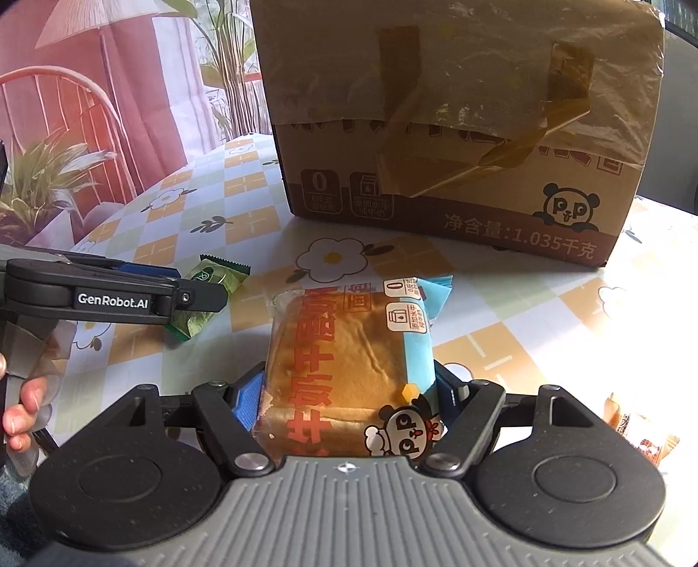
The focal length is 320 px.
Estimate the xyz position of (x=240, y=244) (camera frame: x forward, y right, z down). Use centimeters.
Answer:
(28.5, -9.6, -4.0)

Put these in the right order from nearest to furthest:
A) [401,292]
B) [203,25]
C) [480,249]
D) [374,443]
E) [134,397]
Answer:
1. [134,397]
2. [374,443]
3. [401,292]
4. [480,249]
5. [203,25]

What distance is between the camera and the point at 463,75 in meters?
0.16

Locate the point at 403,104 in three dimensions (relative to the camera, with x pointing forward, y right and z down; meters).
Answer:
(0.189, 0.038, -0.121)

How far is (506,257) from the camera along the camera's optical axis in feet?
0.77

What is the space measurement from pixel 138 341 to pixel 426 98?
0.881 feet

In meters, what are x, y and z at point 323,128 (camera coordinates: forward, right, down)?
(0.228, -0.017, -0.123)

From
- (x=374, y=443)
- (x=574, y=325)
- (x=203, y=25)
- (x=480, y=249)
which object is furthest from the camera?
(x=203, y=25)

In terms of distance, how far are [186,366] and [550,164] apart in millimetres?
280

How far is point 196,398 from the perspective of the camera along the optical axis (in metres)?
0.08

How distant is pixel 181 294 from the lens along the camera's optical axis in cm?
16.4

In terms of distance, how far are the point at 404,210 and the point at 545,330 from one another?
0.14m

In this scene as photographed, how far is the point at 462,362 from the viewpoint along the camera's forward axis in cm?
17.5

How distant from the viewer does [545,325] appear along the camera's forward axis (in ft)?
0.60

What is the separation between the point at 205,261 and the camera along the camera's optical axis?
240 mm

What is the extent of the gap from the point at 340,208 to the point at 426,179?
0.11 metres

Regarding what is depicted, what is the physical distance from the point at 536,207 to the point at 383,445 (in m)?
0.20

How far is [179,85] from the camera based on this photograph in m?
0.46

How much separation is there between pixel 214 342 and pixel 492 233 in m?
0.22

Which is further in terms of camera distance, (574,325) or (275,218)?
(275,218)

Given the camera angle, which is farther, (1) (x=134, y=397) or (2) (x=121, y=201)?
(2) (x=121, y=201)

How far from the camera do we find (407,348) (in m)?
0.12

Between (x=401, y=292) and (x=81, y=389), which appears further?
(x=81, y=389)
